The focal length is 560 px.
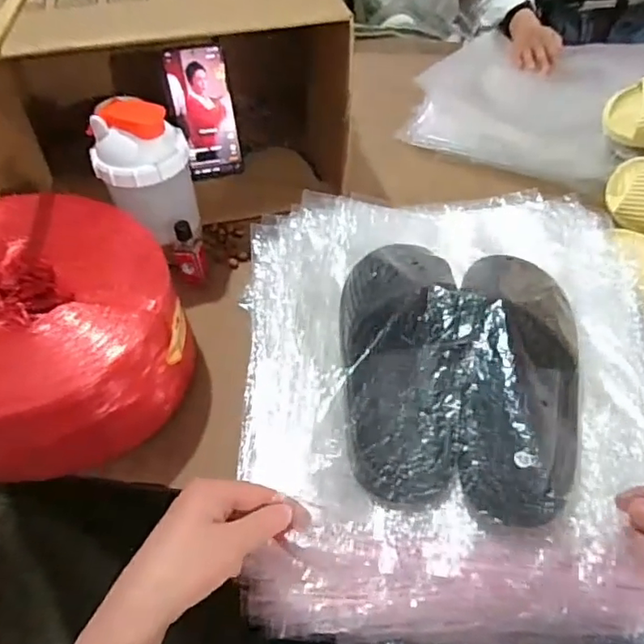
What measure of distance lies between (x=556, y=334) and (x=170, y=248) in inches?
16.47

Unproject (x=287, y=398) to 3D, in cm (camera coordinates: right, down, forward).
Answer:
(-3.0, 6.9, 50.3)

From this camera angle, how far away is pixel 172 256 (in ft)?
2.111

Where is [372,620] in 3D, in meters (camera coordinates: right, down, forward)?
(0.038, 0.223, 0.419)

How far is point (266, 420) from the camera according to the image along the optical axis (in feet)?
1.633

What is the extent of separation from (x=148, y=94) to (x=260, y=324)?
0.564 m

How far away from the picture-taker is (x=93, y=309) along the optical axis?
51.8 cm

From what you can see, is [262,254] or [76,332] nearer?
[76,332]

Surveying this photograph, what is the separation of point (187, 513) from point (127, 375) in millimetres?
174

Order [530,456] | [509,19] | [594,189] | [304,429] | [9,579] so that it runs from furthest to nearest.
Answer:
[509,19] → [594,189] → [9,579] → [304,429] → [530,456]

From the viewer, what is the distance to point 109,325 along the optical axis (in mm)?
501

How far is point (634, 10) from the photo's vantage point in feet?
3.764

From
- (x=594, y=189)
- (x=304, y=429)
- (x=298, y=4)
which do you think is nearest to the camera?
(x=304, y=429)

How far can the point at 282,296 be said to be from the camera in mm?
588

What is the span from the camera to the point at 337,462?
1.455 feet

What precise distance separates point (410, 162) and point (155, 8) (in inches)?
15.29

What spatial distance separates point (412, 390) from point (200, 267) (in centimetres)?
32.0

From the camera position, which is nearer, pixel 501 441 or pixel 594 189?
pixel 501 441

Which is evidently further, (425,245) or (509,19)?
(509,19)

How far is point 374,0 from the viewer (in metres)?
1.403

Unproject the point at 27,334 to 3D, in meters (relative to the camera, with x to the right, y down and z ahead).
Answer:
(-0.247, 0.011, 0.493)

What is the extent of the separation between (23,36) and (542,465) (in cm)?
63.7

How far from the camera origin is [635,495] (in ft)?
1.303
